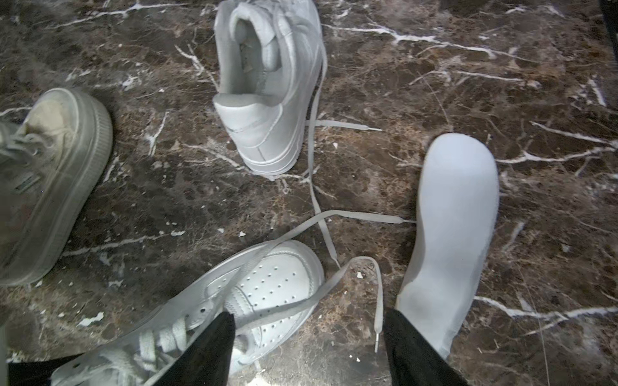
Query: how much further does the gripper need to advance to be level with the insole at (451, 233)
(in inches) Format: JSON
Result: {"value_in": 4.9}
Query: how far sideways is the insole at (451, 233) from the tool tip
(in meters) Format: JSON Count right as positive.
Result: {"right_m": 0.149}
